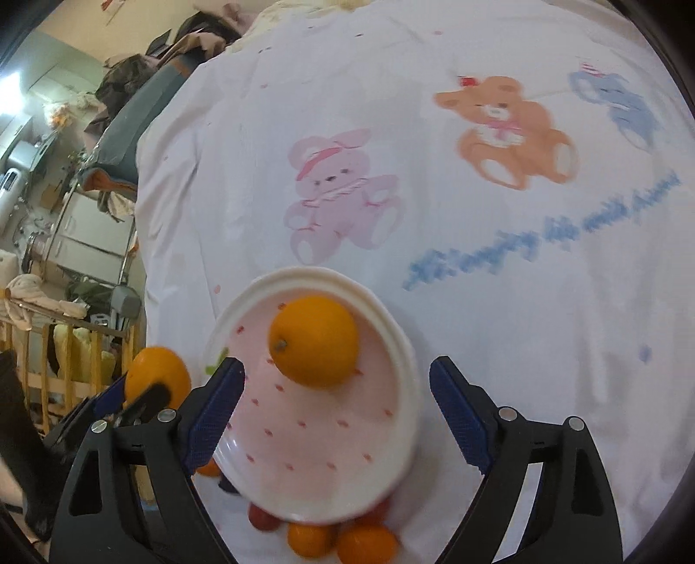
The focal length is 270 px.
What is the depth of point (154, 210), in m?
0.358
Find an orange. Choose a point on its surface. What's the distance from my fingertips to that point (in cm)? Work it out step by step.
Where the fingertips would meet: pixel (339, 362), depth ≈ 12.9 cm
Orange: pixel (314, 341), depth ≈ 15.4 cm
Ahead = object depth - fingertip depth = 15.4 - 12.9 = 2.5 cm
Right of the fingertips ≈ -1.4 cm
Down from the fingertips ≈ -0.6 cm
Total distance = √(ahead² + right² + down²) = √(2.5² + (-1.4)² + (-0.6)²) = 2.9 cm
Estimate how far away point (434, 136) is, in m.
0.185
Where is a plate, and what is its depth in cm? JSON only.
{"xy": [404, 408], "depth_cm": 14.1}
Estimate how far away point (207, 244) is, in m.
0.285
